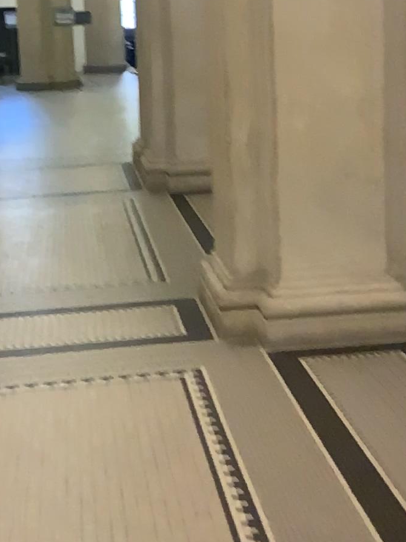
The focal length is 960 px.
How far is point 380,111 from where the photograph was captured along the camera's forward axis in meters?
4.41

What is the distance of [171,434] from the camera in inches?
144

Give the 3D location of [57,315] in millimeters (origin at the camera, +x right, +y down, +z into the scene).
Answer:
(-749, 229, 5011)

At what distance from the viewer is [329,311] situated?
178 inches

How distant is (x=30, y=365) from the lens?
4405 mm

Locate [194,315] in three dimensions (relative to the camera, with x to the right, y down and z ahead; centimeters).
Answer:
(-5, 22, 495)

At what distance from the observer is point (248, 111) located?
14.8 ft

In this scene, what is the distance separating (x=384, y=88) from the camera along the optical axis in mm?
4398

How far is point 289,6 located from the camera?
165 inches

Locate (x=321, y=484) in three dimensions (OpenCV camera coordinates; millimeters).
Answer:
(379, 679, 3241)

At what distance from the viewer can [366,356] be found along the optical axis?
438cm

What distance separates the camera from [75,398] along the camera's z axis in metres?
4.02
